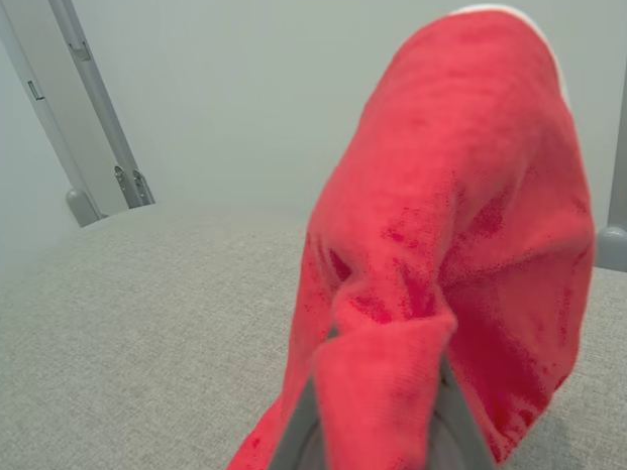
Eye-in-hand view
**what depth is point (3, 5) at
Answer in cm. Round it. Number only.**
96

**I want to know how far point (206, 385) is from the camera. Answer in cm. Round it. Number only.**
28

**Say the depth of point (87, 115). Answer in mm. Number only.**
1077

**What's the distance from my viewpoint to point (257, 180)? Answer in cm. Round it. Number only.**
93

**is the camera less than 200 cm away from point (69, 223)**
Yep.

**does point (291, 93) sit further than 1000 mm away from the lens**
Nope.

